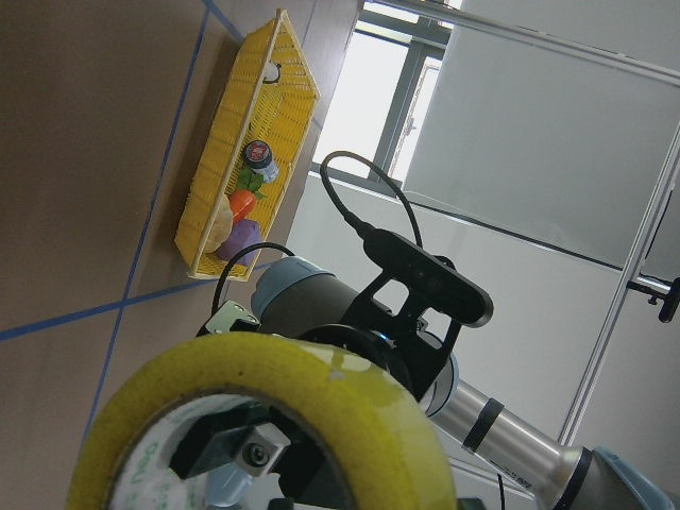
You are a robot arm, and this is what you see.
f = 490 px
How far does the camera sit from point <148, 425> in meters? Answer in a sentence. Along the camera's viewing axis, point <148, 425> is 0.142 m out.
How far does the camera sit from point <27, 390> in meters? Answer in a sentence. Along the camera's viewing axis, point <27, 390> is 0.517 m out.
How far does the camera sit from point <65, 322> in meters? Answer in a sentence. Along the camera's viewing axis, point <65, 322> is 0.543 m out.
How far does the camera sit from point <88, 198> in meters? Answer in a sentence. Along the camera's viewing axis, point <88, 198> is 0.511 m out.
